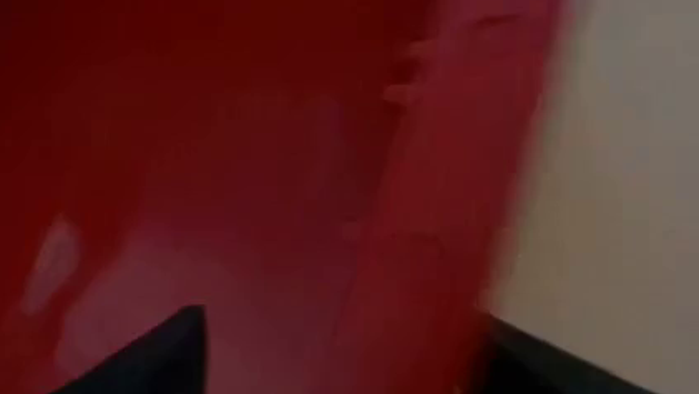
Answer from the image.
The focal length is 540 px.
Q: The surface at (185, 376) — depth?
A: 8.2 cm
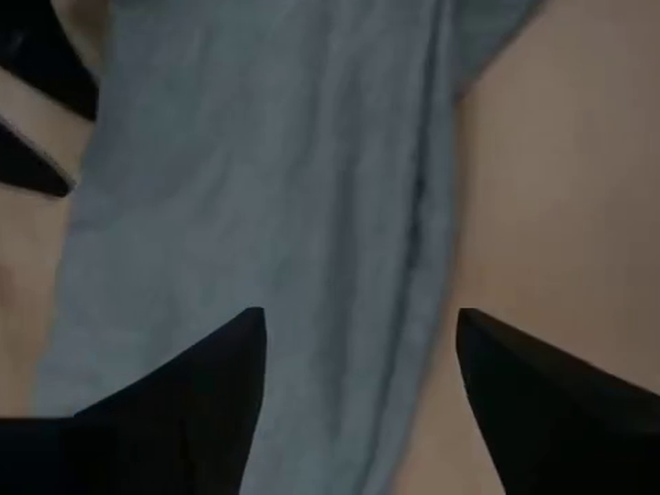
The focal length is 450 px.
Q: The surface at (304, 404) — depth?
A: 19.5 cm
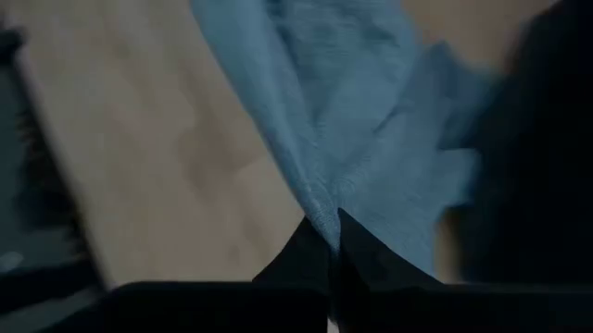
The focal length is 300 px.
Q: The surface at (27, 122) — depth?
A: 40.8 cm
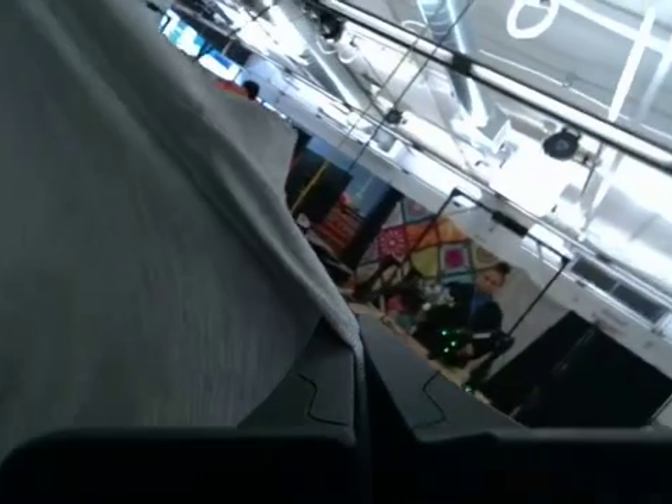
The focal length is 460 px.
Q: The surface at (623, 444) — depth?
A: 3.6 cm
